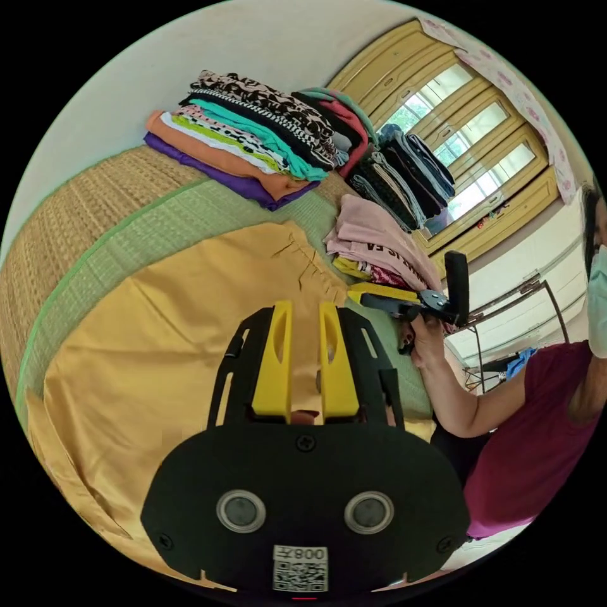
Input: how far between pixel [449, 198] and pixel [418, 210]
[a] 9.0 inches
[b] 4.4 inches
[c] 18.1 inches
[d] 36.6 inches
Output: [a]
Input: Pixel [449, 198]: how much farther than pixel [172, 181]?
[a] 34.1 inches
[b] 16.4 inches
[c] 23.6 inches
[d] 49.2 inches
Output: [b]
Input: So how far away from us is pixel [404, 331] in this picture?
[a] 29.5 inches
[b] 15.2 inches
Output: [b]
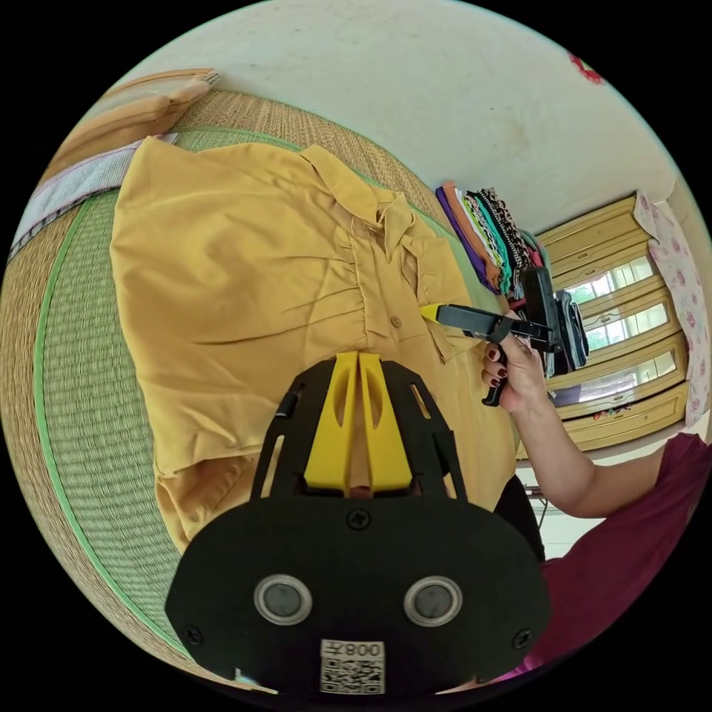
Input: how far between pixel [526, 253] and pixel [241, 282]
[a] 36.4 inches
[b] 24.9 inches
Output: [a]
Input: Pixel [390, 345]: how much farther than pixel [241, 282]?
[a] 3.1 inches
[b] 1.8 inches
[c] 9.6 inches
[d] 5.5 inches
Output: [a]
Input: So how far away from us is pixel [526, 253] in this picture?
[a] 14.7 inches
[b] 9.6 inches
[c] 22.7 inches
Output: [c]
